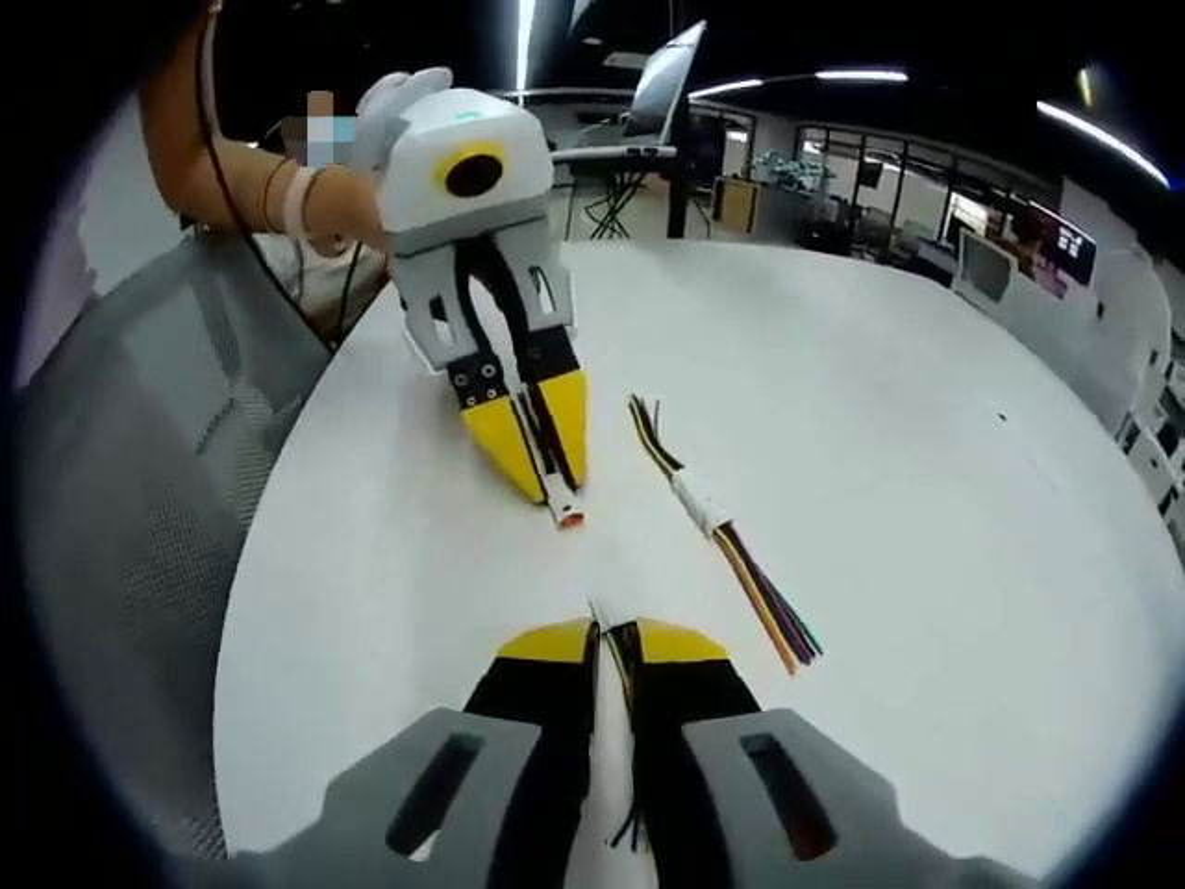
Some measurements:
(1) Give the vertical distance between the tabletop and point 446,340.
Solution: Relative to the tabletop, the height of point 446,340 is 6.0 cm.
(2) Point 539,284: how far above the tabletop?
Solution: Point 539,284 is 7.4 cm above the tabletop.
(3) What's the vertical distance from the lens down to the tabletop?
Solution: The lens's height over the tabletop is 13.5 cm.
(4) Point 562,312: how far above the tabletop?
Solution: Point 562,312 is 6.4 cm above the tabletop.
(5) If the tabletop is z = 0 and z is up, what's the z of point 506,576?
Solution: Point 506,576 is 0.0 cm above the tabletop.
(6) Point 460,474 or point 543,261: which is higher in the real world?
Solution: Of point 460,474 and point 543,261, point 543,261 is higher.
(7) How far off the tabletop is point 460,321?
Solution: Point 460,321 is 6.7 cm above the tabletop.
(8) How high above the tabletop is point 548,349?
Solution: Measured up from the tabletop, point 548,349 is at 5.3 cm.
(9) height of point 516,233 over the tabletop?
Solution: Relative to the tabletop, the height of point 516,233 is 9.8 cm.
